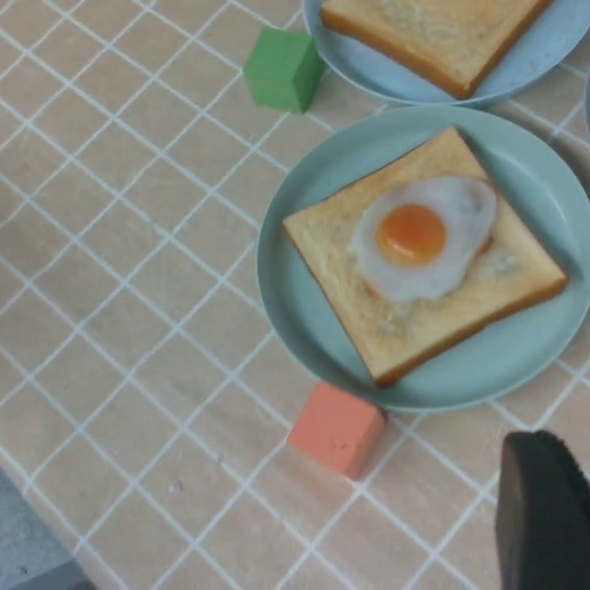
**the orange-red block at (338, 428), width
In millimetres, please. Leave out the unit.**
41

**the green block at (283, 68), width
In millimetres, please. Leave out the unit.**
48

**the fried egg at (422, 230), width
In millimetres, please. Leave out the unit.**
75

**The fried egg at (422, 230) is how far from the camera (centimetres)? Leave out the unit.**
40.5

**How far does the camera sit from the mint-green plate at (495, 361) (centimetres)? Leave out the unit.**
39.5

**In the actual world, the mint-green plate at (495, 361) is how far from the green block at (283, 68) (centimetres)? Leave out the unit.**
21.5

